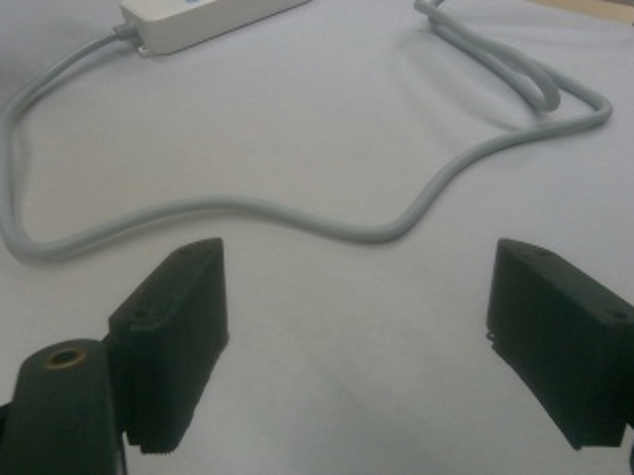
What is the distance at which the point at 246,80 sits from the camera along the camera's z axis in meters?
0.31

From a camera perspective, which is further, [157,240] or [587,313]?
[157,240]

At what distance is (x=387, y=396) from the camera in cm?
16.2

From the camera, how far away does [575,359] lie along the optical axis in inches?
2.84

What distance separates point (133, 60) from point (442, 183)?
262 mm

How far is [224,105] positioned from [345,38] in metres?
0.12

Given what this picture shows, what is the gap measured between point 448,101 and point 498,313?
217mm

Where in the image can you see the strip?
[197, 16]

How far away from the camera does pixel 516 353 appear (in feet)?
0.29

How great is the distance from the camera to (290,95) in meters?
0.29

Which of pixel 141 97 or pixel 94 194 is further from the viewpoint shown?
pixel 141 97

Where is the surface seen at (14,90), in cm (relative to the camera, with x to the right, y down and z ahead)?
(-22.5, -11.0, 32.0)

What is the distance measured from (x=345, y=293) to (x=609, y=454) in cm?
10.8

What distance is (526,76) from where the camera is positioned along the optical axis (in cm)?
28.9

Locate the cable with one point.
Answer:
(226, 204)

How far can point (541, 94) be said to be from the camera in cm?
27.4

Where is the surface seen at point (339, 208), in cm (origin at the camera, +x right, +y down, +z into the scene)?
(1.2, -1.5, 22.4)

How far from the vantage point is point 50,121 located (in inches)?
11.43

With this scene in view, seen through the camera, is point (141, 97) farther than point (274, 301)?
Yes
